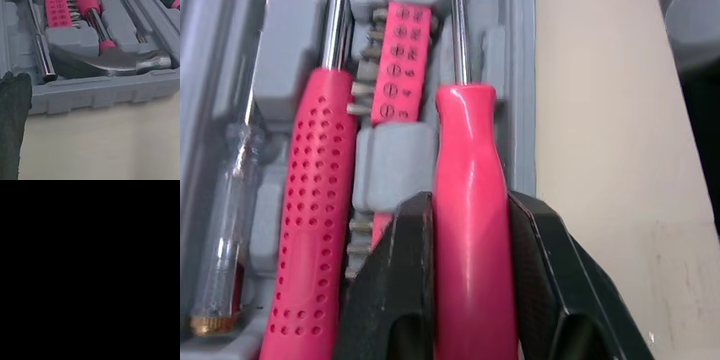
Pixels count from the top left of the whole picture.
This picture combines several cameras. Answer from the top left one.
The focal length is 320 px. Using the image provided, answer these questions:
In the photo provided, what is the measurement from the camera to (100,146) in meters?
0.177

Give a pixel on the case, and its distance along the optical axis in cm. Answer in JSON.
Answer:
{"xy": [99, 89], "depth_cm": 18.3}

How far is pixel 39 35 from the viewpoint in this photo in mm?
217

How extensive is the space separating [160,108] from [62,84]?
0.063 meters

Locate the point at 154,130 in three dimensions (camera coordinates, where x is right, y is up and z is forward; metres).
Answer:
(0.037, -0.023, 0.188)

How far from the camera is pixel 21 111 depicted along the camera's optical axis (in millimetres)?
96

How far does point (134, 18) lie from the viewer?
249mm

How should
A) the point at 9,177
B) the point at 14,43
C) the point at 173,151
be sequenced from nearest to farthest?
the point at 9,177 → the point at 173,151 → the point at 14,43

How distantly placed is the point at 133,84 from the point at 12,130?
110 mm

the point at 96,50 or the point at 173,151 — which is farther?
the point at 96,50

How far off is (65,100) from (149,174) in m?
0.058

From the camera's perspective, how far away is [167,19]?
0.810 ft

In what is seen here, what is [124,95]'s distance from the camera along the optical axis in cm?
19.2

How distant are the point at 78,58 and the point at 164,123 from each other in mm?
65

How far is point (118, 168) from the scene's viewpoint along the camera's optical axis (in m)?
0.169

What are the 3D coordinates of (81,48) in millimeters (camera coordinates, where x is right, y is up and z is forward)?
(-5, 28, 214)

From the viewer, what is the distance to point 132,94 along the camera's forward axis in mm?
193

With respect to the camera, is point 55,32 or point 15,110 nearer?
point 15,110
